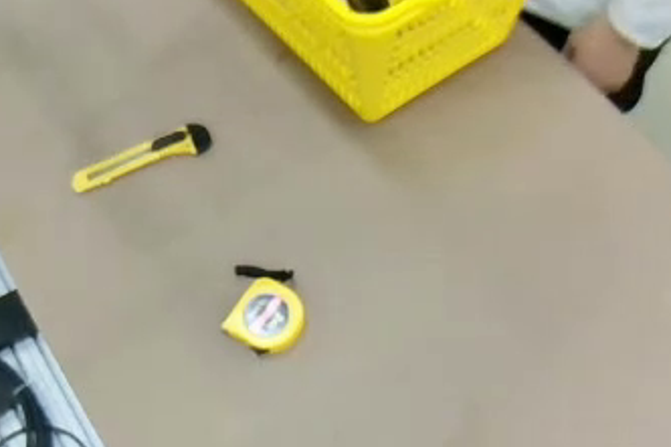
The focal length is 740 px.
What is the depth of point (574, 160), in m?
0.65
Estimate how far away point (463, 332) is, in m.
0.61
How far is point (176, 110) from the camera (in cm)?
73.5
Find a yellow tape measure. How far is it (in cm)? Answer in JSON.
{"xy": [269, 318], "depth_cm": 61.7}
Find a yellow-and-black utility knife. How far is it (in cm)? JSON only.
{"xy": [193, 138], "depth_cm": 70.6}
